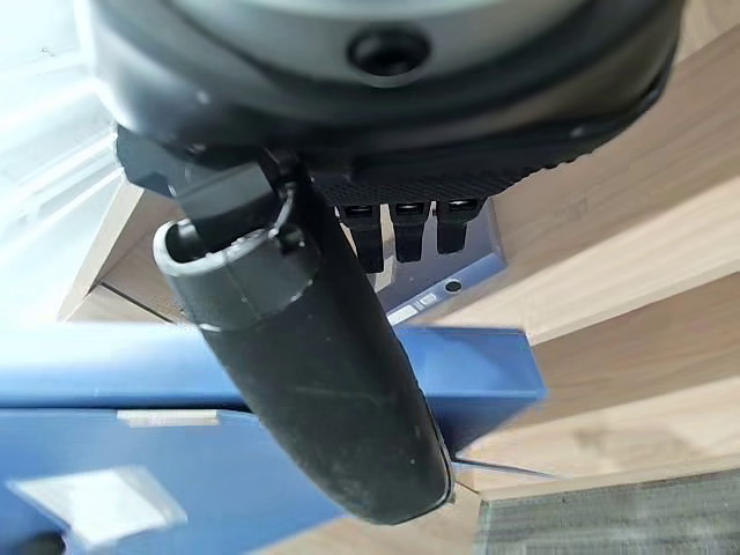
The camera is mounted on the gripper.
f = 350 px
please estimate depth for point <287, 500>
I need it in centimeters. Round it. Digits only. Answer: 18
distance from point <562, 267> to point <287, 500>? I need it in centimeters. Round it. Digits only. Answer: 34
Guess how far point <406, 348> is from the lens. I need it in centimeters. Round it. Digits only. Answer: 12
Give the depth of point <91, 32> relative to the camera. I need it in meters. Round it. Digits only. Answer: 0.04
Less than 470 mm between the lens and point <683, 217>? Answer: Yes
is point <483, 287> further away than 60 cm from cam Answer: No
